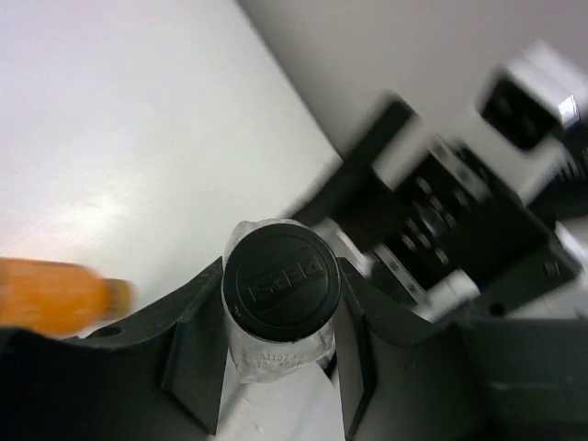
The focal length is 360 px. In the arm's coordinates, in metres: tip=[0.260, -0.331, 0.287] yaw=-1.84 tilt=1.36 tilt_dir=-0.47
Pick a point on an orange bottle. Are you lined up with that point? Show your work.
Orange bottle: pixel (53, 299)
Where the gripper would land, going straight down: (92, 328)
Offset right in the image ~ -0.047 m
Offset up in the image ~ 0.013 m
Image right, in the arm's axes = (cos(yaw), sin(yaw)) = (cos(-1.84), sin(-1.84)) = (-0.266, -0.964)
Image up, in the arm's axes = (-sin(yaw), cos(yaw)) = (0.964, -0.266)
Move = offset right * image right + offset up * image up = -0.047 * (-0.266, -0.964) + 0.013 * (0.964, -0.266) = (0.025, 0.042) m
Target = tip + move = (0.260, -0.331) + (0.025, 0.042) = (0.285, -0.289) m
Length of the move = sqrt(0.025**2 + 0.042**2) = 0.049 m
Lined up (within 0.02 m)? 0.049 >= 0.02, so no
